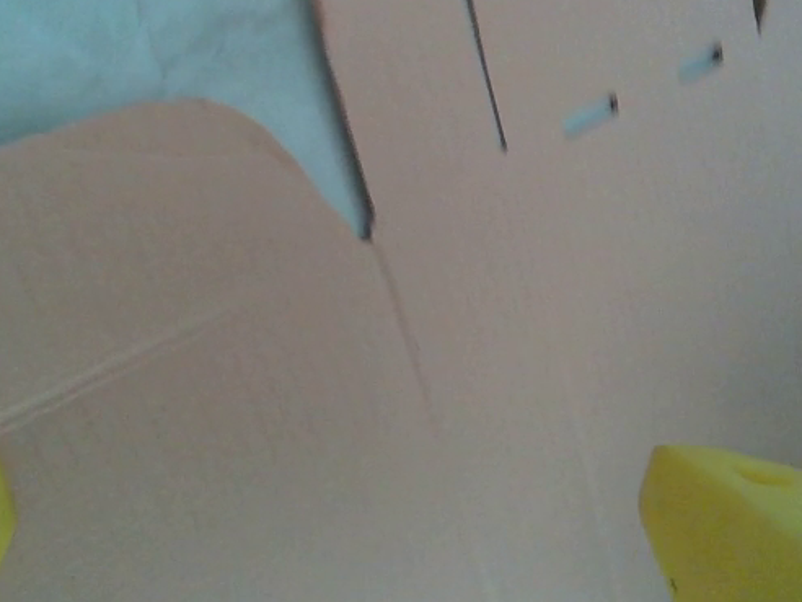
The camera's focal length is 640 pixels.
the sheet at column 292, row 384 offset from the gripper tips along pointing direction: 0.025 metres
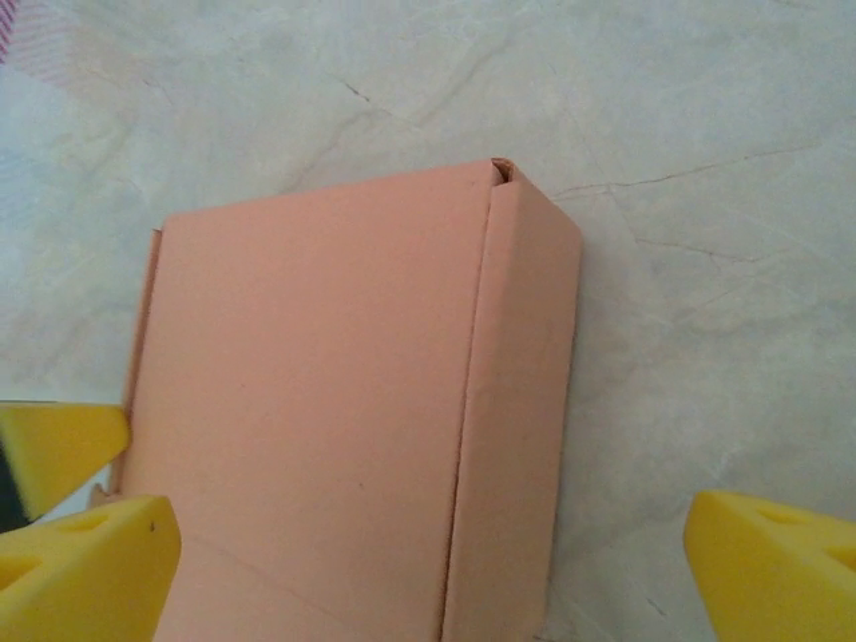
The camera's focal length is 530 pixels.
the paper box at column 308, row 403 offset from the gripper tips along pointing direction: 0.042 metres
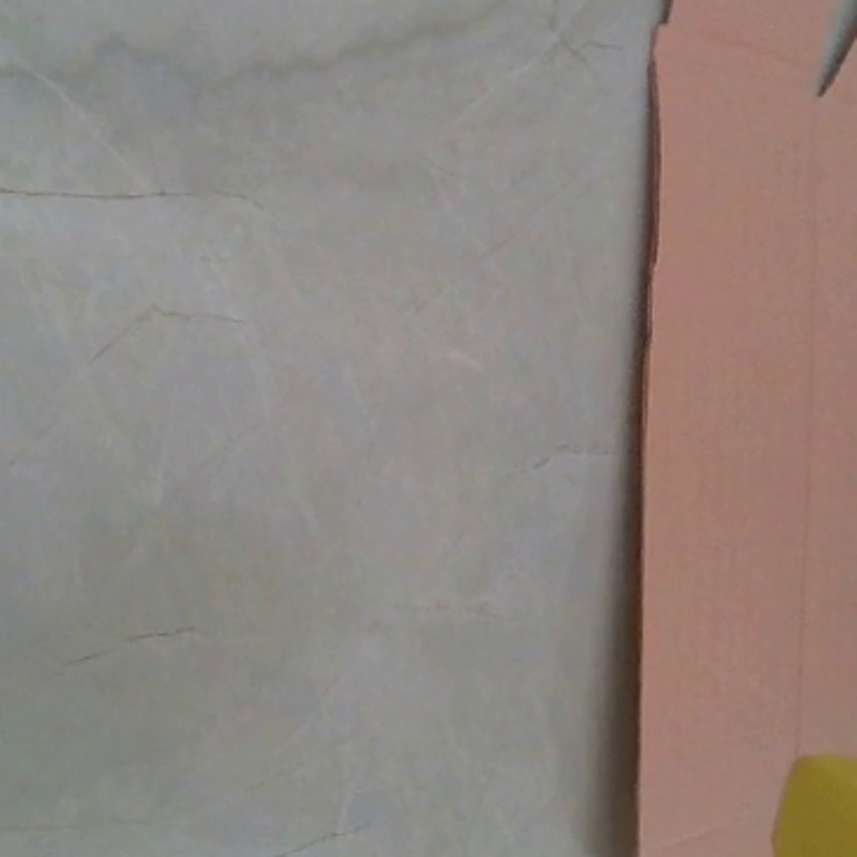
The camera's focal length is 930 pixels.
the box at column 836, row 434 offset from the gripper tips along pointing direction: 0.094 metres
